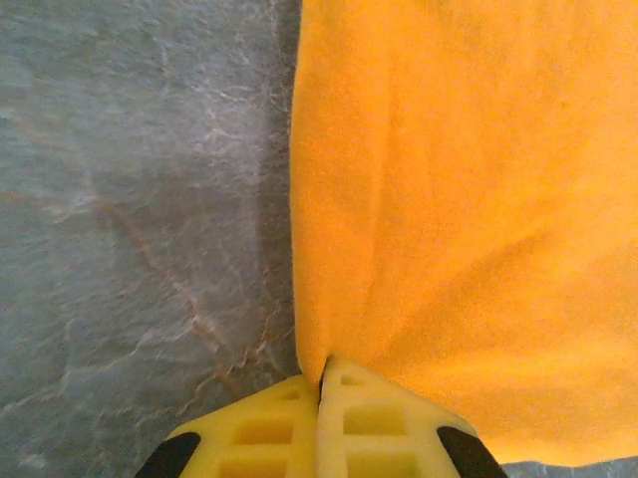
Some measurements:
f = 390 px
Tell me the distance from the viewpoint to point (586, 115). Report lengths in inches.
4.5 inches

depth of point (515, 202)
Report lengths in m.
0.109 metres

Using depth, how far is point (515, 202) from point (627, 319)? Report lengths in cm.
6.1 centimetres

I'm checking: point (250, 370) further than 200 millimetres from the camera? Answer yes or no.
no

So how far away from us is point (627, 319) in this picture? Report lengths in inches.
5.0 inches

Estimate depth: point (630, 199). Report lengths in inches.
4.8 inches

